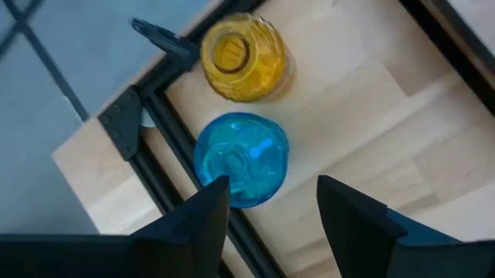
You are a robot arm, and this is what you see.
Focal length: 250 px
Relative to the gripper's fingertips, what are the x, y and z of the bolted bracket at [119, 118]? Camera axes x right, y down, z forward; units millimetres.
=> (-150, -44, 158)
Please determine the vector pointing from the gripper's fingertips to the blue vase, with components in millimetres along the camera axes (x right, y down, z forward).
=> (-16, -13, 61)
